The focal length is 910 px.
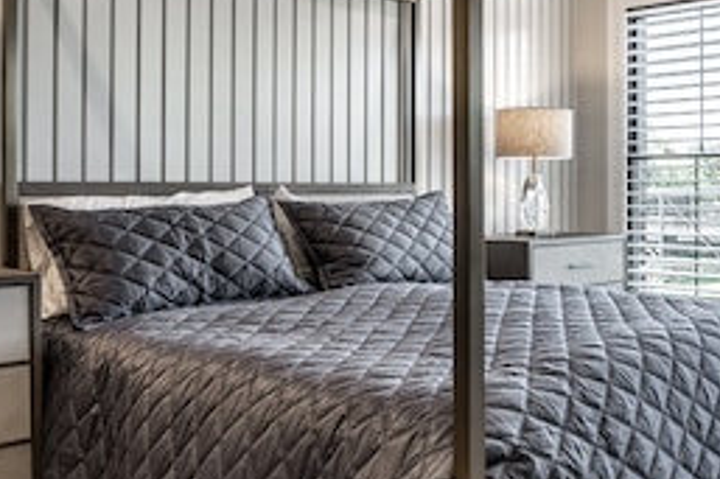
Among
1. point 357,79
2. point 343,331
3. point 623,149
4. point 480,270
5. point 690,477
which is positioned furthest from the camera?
point 623,149

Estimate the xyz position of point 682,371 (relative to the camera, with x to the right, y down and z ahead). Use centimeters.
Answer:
(71, 29, 197)

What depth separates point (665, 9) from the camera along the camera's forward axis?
460cm

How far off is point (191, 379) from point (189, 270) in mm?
779

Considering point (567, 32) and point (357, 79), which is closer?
point (357, 79)

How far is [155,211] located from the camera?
2.91 metres

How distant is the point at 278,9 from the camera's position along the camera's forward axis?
3679 millimetres

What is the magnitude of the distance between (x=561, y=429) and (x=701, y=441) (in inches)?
19.8

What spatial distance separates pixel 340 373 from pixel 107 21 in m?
1.86

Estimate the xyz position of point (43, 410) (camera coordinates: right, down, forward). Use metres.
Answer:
(-0.84, 0.45, 2.54)

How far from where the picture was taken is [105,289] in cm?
263

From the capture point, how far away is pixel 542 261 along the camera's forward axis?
12.9 feet

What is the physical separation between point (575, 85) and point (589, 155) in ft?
1.33

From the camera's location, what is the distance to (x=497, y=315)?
251 centimetres

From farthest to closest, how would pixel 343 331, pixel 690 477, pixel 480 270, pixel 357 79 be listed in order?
1. pixel 357 79
2. pixel 343 331
3. pixel 690 477
4. pixel 480 270

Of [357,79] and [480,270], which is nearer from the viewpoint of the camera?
[480,270]

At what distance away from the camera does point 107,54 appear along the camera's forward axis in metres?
3.18

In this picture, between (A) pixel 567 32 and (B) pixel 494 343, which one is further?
(A) pixel 567 32

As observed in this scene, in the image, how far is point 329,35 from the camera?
3872 millimetres

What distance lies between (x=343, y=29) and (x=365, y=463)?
8.69 ft

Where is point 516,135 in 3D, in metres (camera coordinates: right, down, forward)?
(0.74, -0.49, 4.23)

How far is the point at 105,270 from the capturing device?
266cm

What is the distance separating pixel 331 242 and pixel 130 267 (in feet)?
2.77
